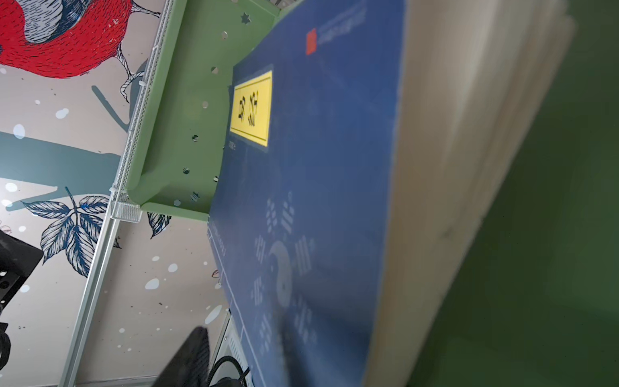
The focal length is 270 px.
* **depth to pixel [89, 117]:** 48.9 centimeters
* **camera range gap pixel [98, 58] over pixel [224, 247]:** 28.6 centimeters
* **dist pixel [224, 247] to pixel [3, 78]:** 57.3 centimeters
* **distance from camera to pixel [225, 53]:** 23.4 centimeters
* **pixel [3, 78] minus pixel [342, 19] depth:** 34.0 centimeters
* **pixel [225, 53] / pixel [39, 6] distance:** 46.6 centimeters
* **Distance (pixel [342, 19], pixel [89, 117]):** 62.4 centimeters
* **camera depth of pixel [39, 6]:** 40.7 centimeters
